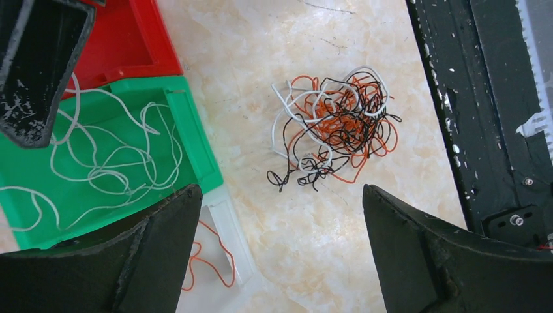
Find the distance between the spot at [492, 269] and the camera. Report lengths in meters.
0.057
Find the distance between the spot at [248, 110] and the camera. Report lengths in meters.
0.327
Find the distance between the spot at [49, 61] and the camera. Report lengths in meters.
0.130
Find the distance between the spot at [383, 160] and the camera. Report lengths in meters.
0.342
Find the distance between the spot at [360, 244] and the camera. Report lengths in meters.
0.350
Find the distance between the spot at [398, 286] and the camera. Report lengths in meters.
0.103
The spot at [173, 173] is how far from the camera, in meters?
0.316
How far is the spot at [398, 286] located from the spot at [248, 110], in meters?
0.258
